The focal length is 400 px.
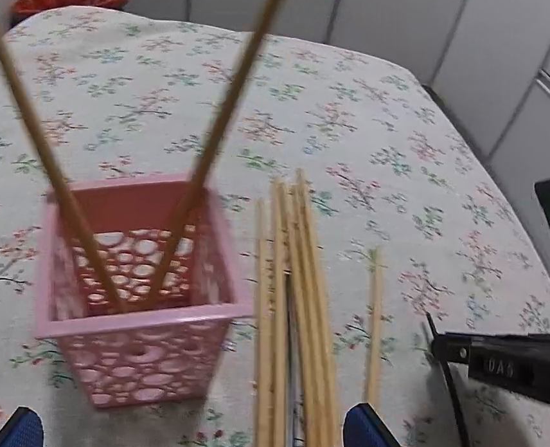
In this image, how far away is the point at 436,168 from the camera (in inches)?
16.77

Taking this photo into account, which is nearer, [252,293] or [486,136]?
[252,293]

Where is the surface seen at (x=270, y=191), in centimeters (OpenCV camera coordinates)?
(-0.3, -2.6, 32.8)

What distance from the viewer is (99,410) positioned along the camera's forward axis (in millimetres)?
181

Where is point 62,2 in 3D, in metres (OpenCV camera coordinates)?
(-0.455, -0.558, 0.742)

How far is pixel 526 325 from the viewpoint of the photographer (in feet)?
0.999

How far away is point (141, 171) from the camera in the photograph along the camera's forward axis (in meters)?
0.310

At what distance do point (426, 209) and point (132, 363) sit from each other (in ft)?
1.028

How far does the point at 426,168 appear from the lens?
420 millimetres

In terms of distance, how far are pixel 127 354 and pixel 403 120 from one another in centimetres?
44.4

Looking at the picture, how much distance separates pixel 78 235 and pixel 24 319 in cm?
9.8

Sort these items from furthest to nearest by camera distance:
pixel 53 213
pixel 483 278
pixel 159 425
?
pixel 483 278
pixel 159 425
pixel 53 213

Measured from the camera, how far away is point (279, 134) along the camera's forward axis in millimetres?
387

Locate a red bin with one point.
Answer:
[70, 1]

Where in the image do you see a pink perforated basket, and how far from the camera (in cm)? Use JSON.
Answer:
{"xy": [135, 322], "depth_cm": 12.1}

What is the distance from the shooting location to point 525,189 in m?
0.860

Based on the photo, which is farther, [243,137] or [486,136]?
[486,136]

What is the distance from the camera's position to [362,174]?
1.237 feet

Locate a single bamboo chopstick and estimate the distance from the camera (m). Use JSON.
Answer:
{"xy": [369, 387], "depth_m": 0.229}

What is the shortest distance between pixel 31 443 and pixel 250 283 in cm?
19.0
